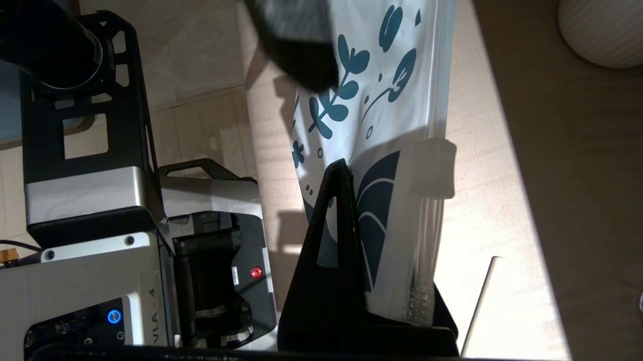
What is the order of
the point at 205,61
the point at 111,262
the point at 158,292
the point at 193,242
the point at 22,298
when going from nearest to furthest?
1. the point at 22,298
2. the point at 111,262
3. the point at 158,292
4. the point at 193,242
5. the point at 205,61

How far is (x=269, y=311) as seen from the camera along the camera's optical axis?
2.469ft

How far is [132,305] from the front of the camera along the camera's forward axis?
13.84 inches

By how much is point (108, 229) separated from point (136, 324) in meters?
0.133

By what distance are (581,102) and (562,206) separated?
88mm

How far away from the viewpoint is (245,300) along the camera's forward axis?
766 mm

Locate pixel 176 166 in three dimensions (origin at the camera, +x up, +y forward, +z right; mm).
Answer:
(42, 846, -392)

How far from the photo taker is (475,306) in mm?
241

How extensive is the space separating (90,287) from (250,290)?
19.90 inches

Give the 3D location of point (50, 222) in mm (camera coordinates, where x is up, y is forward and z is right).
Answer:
(-51, 392, -339)

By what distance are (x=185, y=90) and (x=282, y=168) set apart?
1042 millimetres

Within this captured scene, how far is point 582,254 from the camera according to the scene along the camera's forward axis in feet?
0.798

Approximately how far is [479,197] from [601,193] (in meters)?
0.093

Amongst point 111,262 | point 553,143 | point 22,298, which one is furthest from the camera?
point 111,262

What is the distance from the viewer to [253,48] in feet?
0.961

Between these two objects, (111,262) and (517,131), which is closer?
(517,131)

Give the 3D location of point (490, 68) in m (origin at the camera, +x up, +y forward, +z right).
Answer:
(0.096, 0.271, 0.139)

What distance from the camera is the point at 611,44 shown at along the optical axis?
0.790ft

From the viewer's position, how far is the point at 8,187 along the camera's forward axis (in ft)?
3.454

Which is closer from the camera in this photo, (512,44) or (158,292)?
(512,44)

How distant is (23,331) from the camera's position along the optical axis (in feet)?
0.707

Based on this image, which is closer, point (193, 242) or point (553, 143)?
point (553, 143)

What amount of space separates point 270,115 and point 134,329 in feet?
0.923
